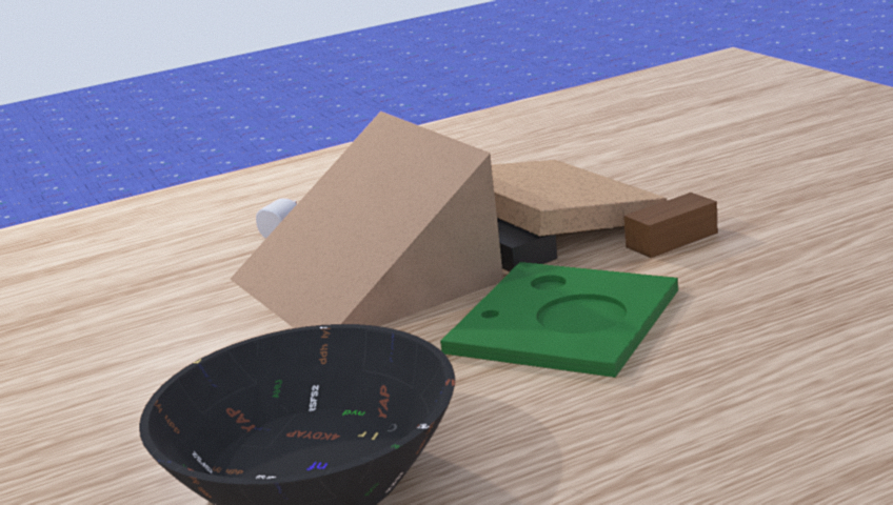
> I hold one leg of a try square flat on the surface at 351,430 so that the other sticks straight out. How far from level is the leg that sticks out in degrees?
90 degrees
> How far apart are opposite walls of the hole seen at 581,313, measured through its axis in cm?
4.9 cm
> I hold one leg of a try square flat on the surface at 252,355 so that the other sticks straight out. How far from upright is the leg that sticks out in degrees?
62 degrees
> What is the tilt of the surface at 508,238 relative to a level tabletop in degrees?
0 degrees
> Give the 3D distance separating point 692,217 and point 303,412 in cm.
28.9 cm
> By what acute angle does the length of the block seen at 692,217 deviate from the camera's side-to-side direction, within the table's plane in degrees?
32 degrees
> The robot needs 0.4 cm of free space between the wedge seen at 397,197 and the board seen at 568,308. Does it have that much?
Yep
